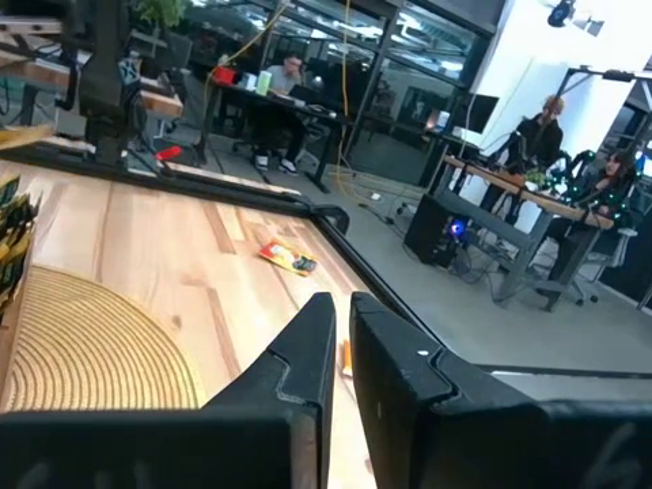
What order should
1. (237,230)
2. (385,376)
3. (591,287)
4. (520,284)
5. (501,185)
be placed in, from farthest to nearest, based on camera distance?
(591,287) > (520,284) > (501,185) > (237,230) > (385,376)

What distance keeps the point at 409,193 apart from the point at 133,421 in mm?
5013

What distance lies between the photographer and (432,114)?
459.8 centimetres

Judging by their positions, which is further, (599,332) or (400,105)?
(400,105)

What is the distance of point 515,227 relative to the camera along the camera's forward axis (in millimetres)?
3331

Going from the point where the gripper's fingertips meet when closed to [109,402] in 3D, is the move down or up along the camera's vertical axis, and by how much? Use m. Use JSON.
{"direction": "down", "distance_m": 0.089}

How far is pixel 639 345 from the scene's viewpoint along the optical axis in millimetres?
3661

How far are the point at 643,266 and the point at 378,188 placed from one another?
279.4 cm

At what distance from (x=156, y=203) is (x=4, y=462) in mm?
669

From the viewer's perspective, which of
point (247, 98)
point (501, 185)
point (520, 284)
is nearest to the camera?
point (501, 185)

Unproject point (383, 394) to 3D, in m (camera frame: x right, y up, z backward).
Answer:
(0.010, -0.027, -0.079)

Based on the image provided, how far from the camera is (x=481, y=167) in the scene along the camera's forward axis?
331.4cm

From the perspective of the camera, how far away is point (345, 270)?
2.172 ft

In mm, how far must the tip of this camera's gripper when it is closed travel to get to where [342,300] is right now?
461

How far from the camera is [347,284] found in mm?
617

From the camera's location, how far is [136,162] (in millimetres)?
730

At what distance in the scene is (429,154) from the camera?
484.6 centimetres

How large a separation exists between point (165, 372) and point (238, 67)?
4.070m

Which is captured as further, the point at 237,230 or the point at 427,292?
the point at 427,292

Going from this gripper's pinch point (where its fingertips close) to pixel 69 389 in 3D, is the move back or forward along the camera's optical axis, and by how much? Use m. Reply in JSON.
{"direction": "forward", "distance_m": 0.181}

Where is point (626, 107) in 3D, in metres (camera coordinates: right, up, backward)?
(2.529, 1.149, -3.793)

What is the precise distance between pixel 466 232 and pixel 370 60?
82.80 inches

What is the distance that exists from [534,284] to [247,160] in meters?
2.890

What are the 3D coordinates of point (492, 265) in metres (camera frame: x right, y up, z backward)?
(1.338, -0.169, -3.621)

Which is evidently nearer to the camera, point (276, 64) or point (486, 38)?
point (276, 64)

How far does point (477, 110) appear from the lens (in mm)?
3610

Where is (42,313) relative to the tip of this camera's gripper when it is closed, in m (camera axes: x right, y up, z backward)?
(-0.237, -0.038, -0.240)
